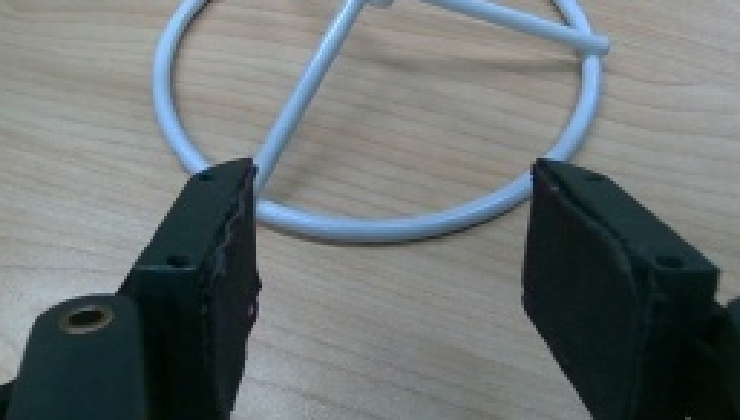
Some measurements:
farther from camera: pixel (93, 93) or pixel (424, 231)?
pixel (93, 93)
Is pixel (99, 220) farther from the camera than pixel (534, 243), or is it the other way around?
pixel (99, 220)
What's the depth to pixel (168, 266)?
71 mm
